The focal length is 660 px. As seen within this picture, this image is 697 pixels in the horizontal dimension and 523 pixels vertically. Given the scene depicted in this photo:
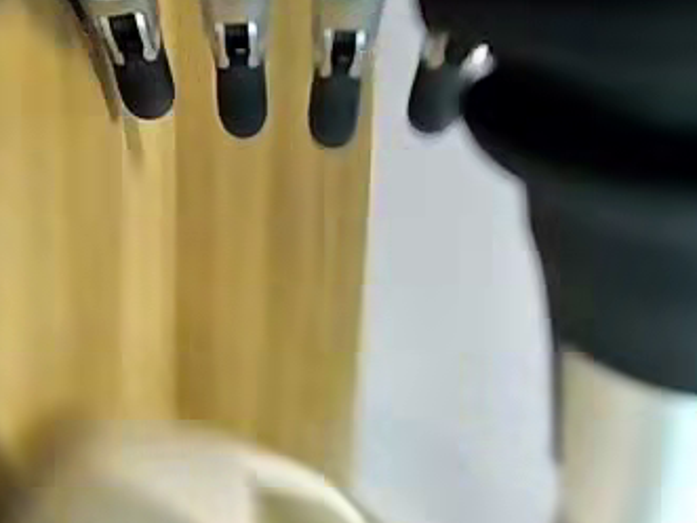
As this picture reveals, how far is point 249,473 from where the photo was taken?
16.0 cm

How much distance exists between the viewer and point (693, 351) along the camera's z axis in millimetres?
66

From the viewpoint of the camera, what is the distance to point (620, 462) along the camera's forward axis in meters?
0.076

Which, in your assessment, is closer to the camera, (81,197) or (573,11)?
(573,11)

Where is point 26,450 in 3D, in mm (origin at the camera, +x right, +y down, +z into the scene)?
(-69, 40, 143)

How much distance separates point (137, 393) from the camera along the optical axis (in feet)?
0.667

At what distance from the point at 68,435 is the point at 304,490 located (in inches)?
2.30

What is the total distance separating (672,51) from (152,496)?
13.6 centimetres

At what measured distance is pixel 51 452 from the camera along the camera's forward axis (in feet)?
0.499

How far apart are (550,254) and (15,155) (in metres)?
0.105

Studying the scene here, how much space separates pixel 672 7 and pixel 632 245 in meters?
0.023

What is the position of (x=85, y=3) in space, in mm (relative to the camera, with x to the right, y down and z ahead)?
(-48, -47, 117)

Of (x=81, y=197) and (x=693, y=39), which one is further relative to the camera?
(x=81, y=197)

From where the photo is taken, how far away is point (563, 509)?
88 mm

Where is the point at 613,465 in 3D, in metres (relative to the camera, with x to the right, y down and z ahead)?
(0.030, 0.023, 0.077)

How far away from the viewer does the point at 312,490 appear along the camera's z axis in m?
0.161

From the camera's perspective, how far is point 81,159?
5.97 inches

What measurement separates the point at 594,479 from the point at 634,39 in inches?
2.07

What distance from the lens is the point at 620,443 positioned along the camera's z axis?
7.5cm

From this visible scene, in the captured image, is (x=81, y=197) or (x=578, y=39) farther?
(x=81, y=197)
